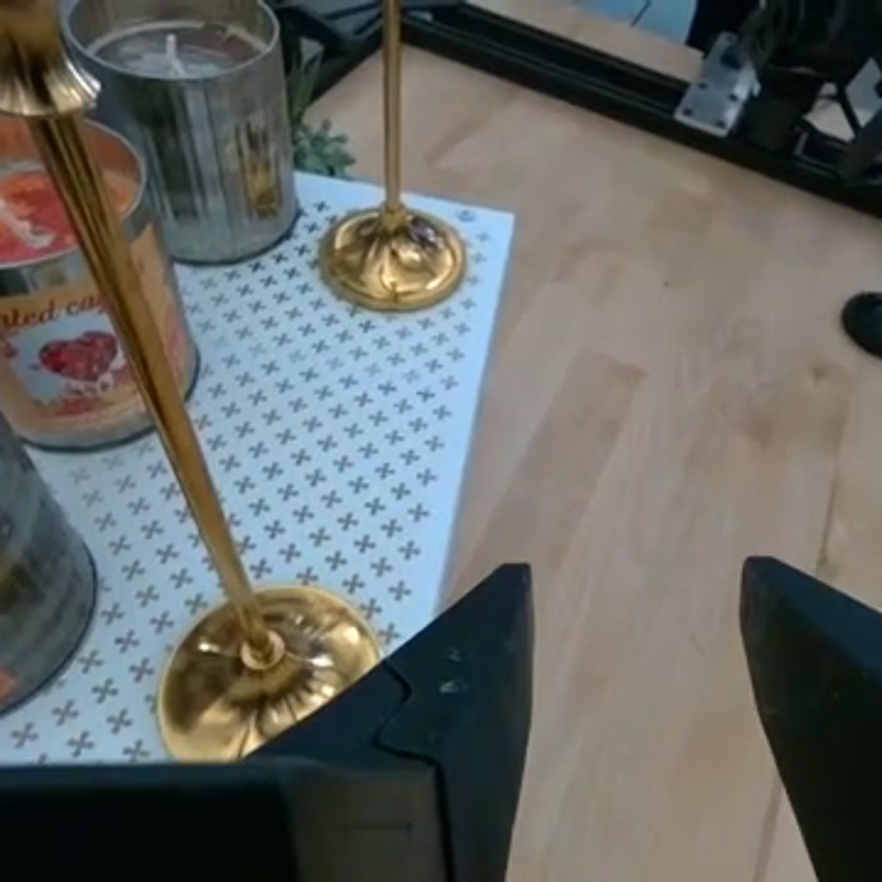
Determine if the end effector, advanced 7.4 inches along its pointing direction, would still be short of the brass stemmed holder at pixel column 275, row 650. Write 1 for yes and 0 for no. 0
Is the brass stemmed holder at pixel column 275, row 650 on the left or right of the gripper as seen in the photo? Left, that's it.
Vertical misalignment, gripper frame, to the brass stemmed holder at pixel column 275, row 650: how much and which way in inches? 3.0 inches down in the wrist view.
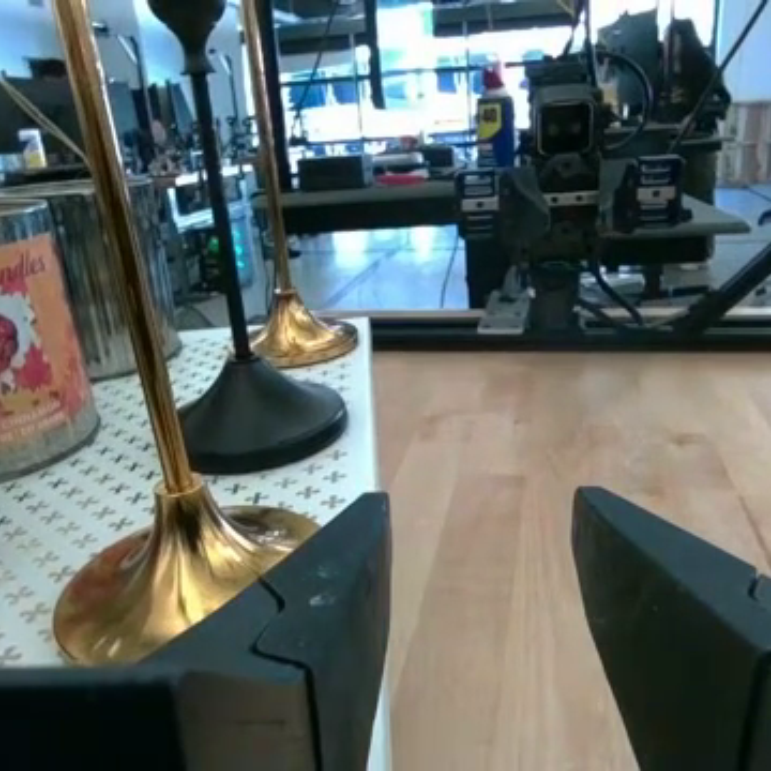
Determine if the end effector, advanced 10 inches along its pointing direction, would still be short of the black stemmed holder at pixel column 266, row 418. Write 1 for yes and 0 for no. 0
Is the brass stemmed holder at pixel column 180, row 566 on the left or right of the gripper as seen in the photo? Left, that's it.
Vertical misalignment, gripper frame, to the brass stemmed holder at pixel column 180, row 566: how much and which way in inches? 1.2 inches down in the wrist view.
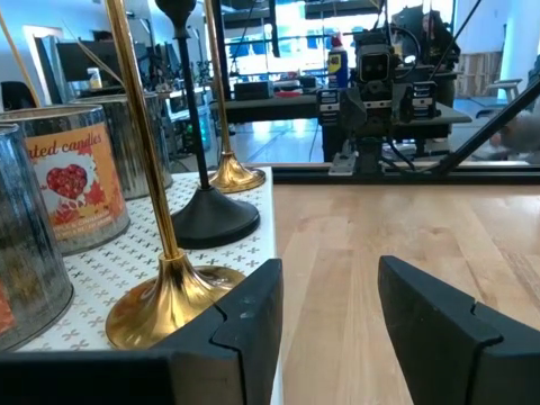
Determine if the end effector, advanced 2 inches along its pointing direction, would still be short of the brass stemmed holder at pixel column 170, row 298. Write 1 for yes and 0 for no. 0
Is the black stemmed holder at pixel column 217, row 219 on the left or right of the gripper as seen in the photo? Left, that's it.
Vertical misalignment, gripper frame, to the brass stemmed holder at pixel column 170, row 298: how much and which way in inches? 1.2 inches down in the wrist view.
